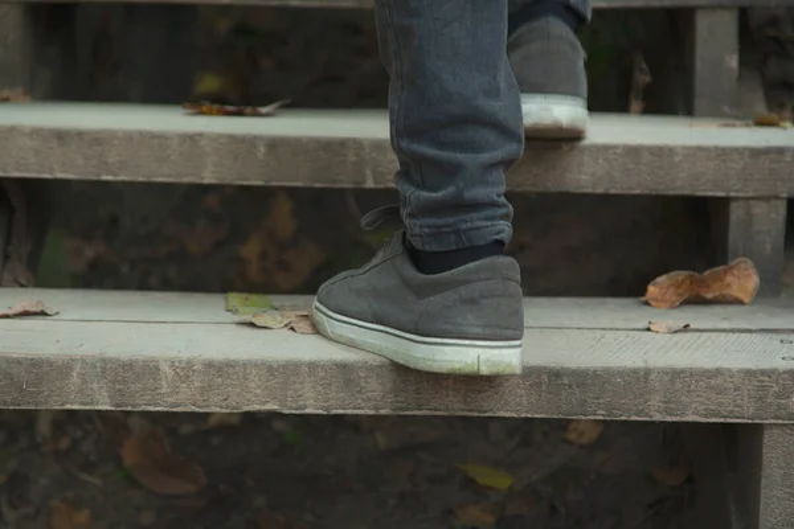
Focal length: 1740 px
I'm wondering how far the jeans hem near [461, 237] is from the dry brown leaf near [705, 286]. Roughly is fine.
=> 0.5 metres
How far does the black sock near [451, 257] sit from the white rubber shoe sole near [421, 348]? Roughly is fine.
=> 0.1 metres
